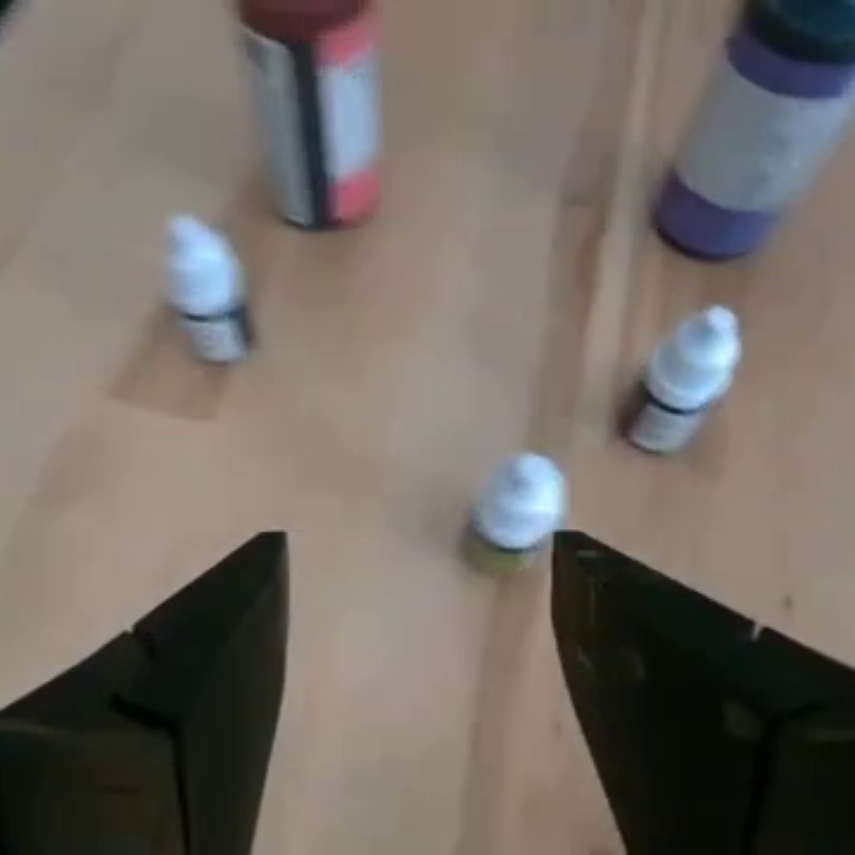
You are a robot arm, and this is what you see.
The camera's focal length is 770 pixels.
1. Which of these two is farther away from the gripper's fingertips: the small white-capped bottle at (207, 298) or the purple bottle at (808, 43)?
purple bottle
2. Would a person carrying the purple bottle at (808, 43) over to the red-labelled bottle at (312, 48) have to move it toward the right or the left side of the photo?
left
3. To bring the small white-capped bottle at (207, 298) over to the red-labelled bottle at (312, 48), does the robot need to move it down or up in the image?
up
